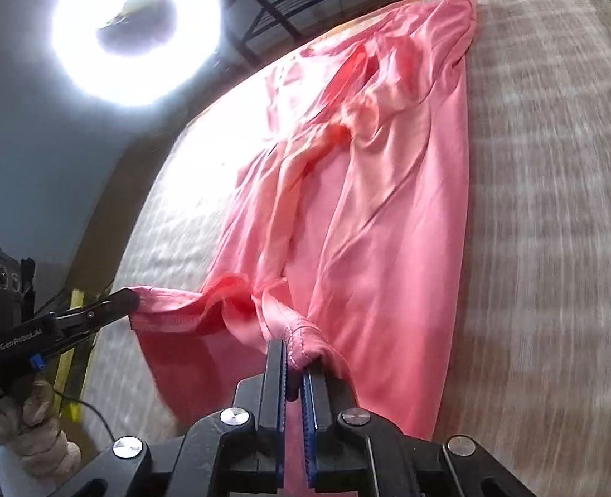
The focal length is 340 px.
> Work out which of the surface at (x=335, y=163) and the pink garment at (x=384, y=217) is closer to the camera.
pink garment at (x=384, y=217)
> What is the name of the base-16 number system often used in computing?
Hexadecimal
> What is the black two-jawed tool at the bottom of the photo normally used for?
Gripping and holding objects
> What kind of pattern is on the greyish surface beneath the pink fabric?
A woven check pattern
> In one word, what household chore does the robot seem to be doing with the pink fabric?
Folding
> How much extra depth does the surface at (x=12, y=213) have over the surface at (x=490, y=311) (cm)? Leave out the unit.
167.5
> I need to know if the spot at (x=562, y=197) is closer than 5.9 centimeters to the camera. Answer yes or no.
No
